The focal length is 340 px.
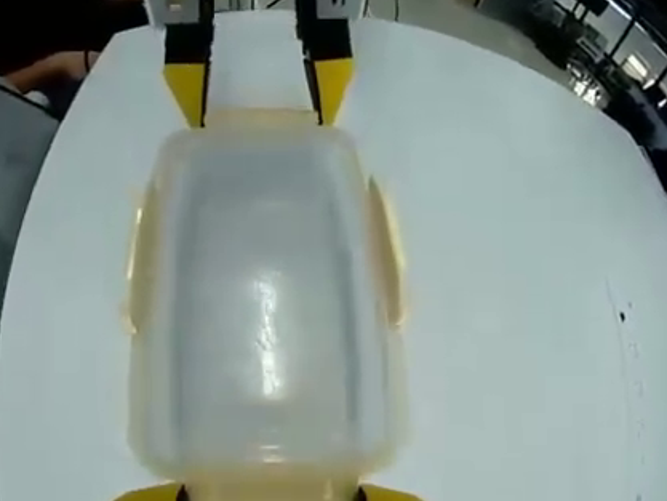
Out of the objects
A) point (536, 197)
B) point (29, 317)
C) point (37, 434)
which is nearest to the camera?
point (37, 434)

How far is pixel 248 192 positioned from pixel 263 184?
0.012 m

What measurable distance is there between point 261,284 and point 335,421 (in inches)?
3.35

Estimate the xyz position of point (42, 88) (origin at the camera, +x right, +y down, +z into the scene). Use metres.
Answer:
(-0.556, -0.392, 0.449)

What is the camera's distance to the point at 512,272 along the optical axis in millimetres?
254

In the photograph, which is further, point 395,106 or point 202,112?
point 395,106

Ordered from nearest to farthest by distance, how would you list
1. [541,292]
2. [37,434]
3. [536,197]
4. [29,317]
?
1. [37,434]
2. [29,317]
3. [541,292]
4. [536,197]

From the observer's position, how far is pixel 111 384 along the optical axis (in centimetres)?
15.7

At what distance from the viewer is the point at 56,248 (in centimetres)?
19.1

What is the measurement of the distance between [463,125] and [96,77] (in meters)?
0.421

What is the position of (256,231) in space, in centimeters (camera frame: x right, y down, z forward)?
(-4.6, -1.2, 20.4)

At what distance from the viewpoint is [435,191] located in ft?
0.901

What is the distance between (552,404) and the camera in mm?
209

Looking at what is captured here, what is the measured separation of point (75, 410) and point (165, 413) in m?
0.071

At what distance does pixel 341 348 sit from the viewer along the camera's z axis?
17.8cm

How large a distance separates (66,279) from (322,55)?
0.712 feet

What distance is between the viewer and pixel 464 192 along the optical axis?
28.3 centimetres

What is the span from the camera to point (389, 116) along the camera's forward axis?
0.314 metres

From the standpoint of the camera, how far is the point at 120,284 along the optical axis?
0.616ft

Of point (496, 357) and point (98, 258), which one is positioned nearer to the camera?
point (98, 258)

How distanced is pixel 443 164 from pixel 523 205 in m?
0.092

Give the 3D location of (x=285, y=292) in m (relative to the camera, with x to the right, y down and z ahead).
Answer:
(-0.027, 0.023, 0.185)

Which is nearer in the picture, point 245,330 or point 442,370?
point 245,330
